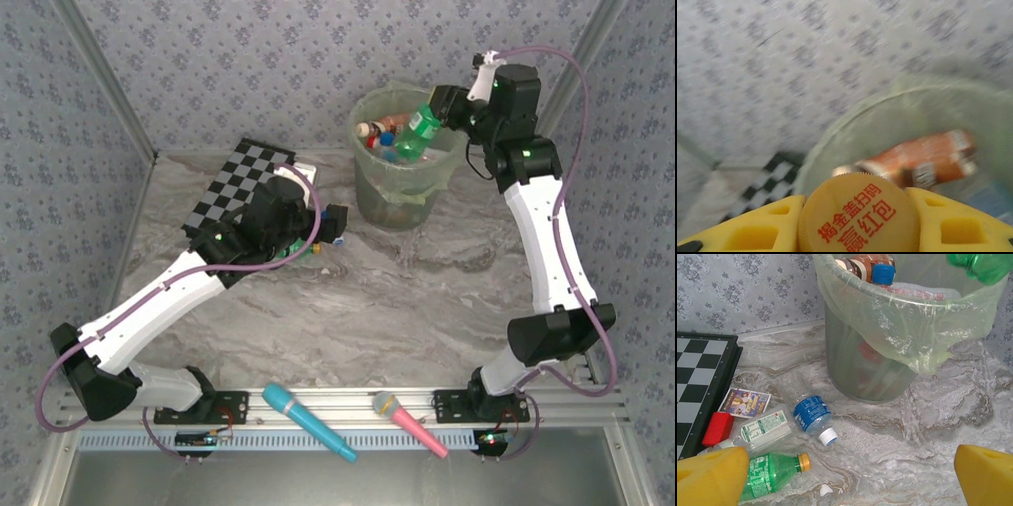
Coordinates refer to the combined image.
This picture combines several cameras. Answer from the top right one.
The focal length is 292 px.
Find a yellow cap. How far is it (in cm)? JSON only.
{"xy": [857, 226], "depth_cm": 7.0}
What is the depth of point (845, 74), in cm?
50.6
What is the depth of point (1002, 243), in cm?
6.0
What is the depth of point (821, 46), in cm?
47.4
